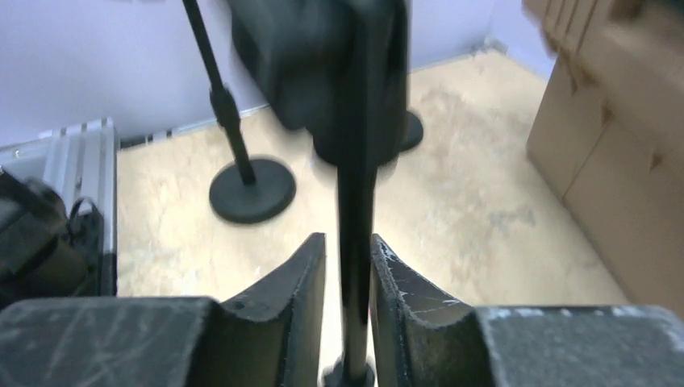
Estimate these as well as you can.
Please report the distance between the lens and point [656, 51]. Answer in metres.
Answer:
approx. 0.212 m
How far from point [52, 309] is point [52, 264] (metres)?
Answer:
approx. 0.379 m
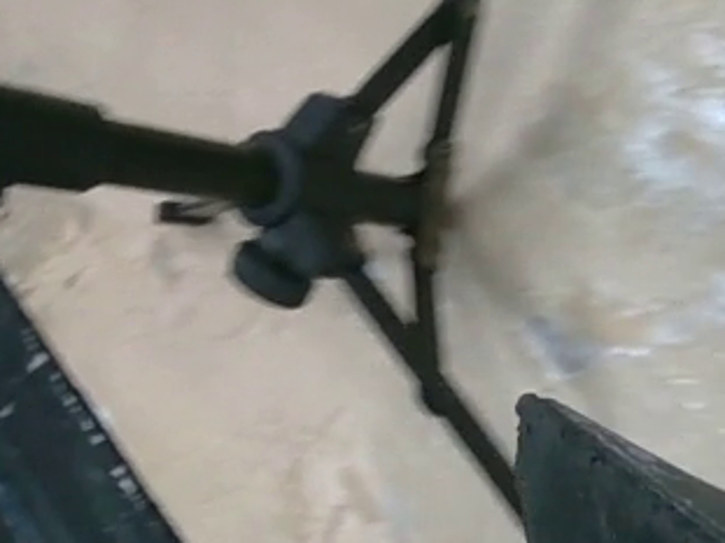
Please report the distance between the lens and point [252, 180]. Answer in metres.
Answer:
approx. 0.228 m
How far from point [371, 194] is point [287, 85] (metres)?
Answer:
approx. 0.088 m
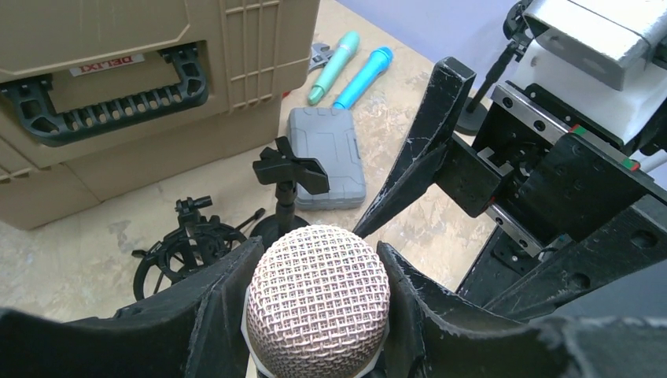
Please report the distance between the lens and point [343, 217]. Answer in metres.
Answer:
approx. 0.577 m
How far from point [647, 255] is point [447, 205] (metres)?
Answer:
approx. 0.502 m
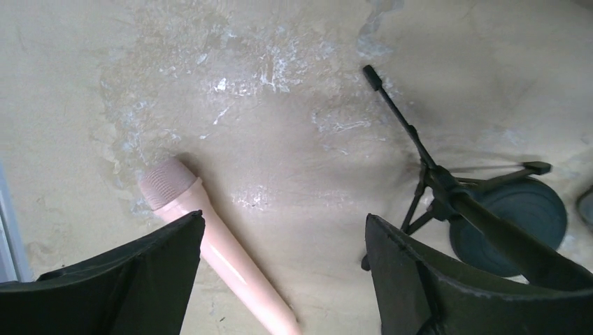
Please report the distance between the lens and point [377, 244]. Answer in metres.
Answer:
approx. 0.124 m
How far from point [497, 197] is point [302, 30] (metres)?
Answer:
approx. 0.237 m
